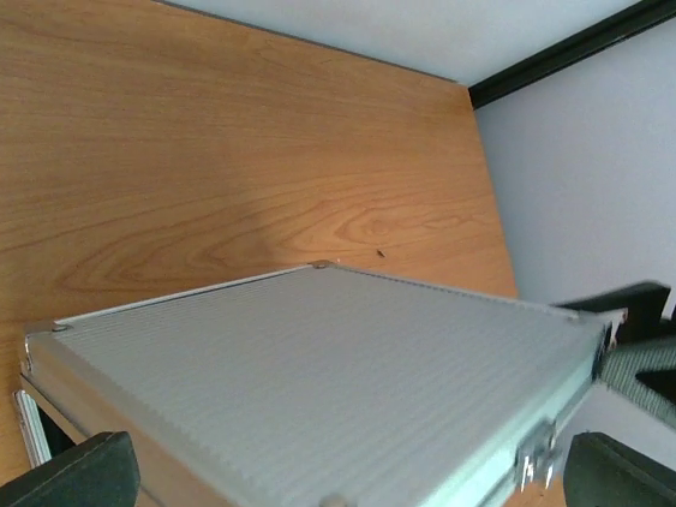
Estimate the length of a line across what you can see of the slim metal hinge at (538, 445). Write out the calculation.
True span: about 2.1 cm
Opposite edges: (538, 423), (538, 483)
Span in the image = 483 - 423 = 60 px
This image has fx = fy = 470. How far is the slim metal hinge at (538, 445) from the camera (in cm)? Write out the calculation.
Distance = focal length * true span / span in the image = 470 * 2.1 / 60 = 16.4 cm
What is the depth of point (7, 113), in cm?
26.6
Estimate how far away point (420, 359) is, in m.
0.192
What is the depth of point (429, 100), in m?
0.620
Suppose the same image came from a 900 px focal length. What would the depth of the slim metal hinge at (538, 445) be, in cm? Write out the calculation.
Distance = focal length * true span / span in the image = 900 * 2.1 / 60 = 31.5 cm
